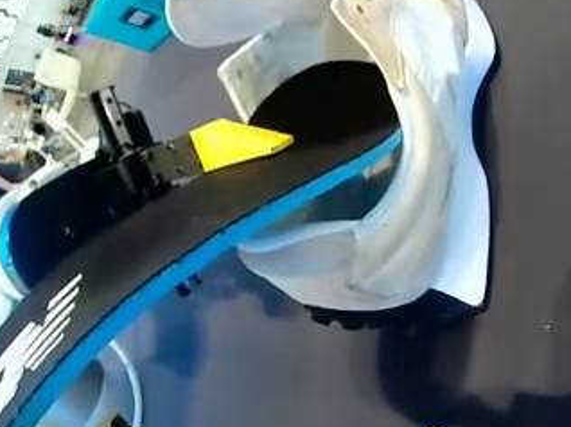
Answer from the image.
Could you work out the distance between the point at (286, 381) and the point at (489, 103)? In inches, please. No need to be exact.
I'd say 10 inches.
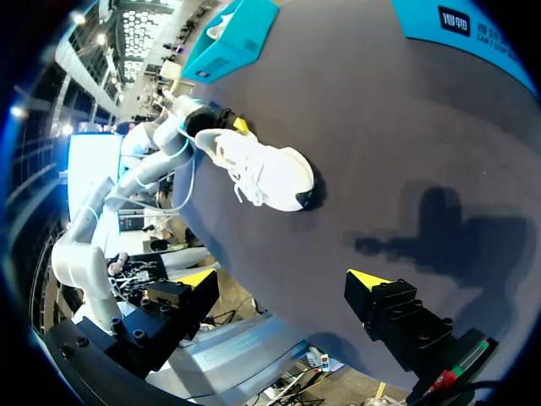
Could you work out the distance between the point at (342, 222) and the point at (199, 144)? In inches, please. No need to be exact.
I'd say 13 inches.
